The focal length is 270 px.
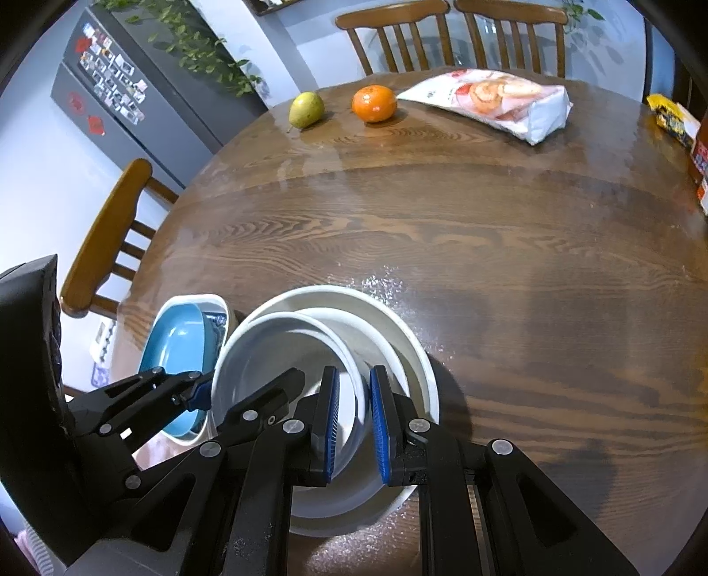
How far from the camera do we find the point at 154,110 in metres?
0.706

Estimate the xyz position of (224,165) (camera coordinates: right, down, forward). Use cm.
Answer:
(-24.8, -26.8, 44.2)

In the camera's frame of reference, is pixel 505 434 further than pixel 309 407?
Yes

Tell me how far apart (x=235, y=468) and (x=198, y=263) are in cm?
32.4

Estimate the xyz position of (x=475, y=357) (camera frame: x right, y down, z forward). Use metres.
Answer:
(0.080, 0.035, 0.162)

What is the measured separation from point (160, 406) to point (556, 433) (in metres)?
0.228

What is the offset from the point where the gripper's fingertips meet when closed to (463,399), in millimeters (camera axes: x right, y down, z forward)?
(70, 24, 25)

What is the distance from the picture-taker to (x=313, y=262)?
243 millimetres

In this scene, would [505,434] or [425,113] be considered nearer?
[505,434]

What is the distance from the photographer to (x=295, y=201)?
0.966 ft

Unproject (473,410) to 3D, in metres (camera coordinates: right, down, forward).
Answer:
(0.076, 0.066, 0.149)

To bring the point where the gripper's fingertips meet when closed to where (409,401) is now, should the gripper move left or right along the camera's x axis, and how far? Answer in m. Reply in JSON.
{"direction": "right", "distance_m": 0.020}

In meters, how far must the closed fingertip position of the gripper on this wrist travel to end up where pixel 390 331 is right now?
0.031

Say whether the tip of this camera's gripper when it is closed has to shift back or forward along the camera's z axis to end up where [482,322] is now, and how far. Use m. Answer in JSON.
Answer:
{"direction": "forward", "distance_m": 0.041}

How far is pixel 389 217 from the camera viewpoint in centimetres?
23.5

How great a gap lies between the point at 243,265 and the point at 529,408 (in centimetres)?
29.2

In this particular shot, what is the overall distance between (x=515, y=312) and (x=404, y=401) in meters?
0.120

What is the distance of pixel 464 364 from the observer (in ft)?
0.536

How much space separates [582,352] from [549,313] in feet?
0.125

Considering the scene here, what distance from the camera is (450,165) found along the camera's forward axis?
0.782ft

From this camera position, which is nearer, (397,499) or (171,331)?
(397,499)

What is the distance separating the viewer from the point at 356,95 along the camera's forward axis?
288mm

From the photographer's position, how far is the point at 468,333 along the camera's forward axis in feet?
0.559

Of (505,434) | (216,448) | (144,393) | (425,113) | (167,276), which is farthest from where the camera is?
(167,276)

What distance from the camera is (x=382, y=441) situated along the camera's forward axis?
0.074 m

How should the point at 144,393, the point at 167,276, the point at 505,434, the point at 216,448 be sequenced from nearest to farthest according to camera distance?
1. the point at 216,448
2. the point at 144,393
3. the point at 505,434
4. the point at 167,276

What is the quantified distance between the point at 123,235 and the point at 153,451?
0.500 meters
